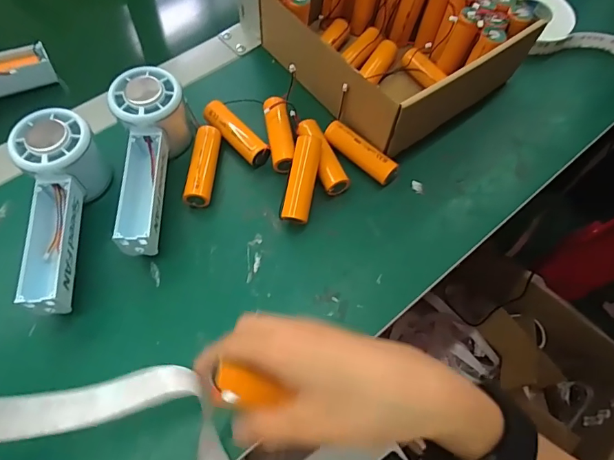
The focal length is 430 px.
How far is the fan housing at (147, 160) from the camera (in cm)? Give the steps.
Edges: (148, 65), (154, 255)
Physical span ≈ 15.5 cm
Apparent span = √((154 - 148)² + (255 - 65)²) = 190 px
Distance = focal length · physical span / apparent span = 430 · 15.5 / 190 = 35.1 cm
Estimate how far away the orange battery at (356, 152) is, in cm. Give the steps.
Edges: (326, 127), (393, 177)
Physical span ≈ 7.5 cm
Apparent span = √((393 - 326)² + (177 - 127)²) = 84 px
Distance = focal length · physical span / apparent span = 430 · 7.5 / 84 = 38.4 cm
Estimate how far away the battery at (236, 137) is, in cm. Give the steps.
Edges: (207, 103), (265, 162)
Physical span ≈ 7.5 cm
Apparent span = √((265 - 207)² + (162 - 103)²) = 83 px
Distance = focal length · physical span / apparent span = 430 · 7.5 / 83 = 38.9 cm
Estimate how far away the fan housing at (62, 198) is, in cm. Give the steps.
Edges: (55, 107), (65, 314)
Physical span ≈ 15.7 cm
Apparent span = √((65 - 55)² + (314 - 107)²) = 207 px
Distance = focal length · physical span / apparent span = 430 · 15.7 / 207 = 32.6 cm
